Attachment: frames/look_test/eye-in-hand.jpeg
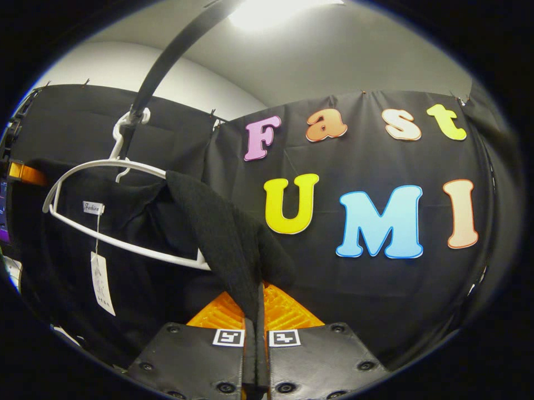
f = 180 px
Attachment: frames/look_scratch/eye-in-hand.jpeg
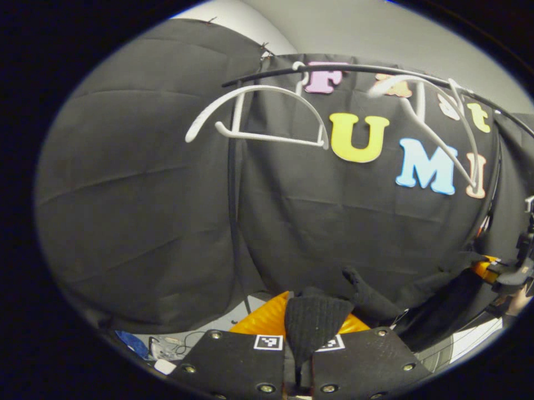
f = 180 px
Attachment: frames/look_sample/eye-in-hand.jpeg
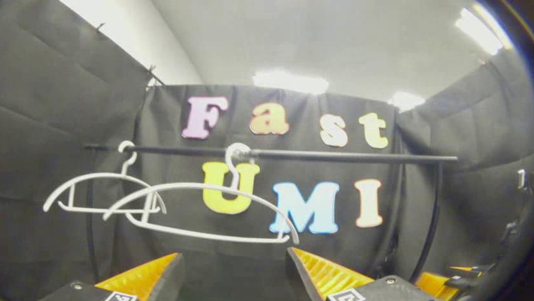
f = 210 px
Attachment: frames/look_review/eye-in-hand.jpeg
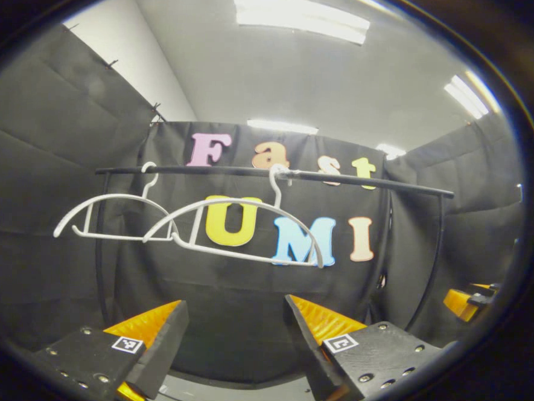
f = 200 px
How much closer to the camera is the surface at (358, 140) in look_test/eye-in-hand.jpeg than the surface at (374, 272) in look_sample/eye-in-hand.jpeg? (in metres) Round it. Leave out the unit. 0.11
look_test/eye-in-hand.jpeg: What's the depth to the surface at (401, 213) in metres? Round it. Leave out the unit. 0.50
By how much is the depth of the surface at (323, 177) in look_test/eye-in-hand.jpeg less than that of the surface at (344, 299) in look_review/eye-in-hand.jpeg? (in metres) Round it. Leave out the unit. 0.17
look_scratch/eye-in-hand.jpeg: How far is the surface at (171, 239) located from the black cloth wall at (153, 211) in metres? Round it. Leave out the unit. 0.20
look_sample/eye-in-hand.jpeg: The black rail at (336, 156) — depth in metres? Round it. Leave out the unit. 0.38
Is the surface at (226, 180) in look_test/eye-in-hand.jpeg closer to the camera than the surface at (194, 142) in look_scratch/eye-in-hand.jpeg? no
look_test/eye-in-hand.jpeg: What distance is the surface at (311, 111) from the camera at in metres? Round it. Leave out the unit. 0.86
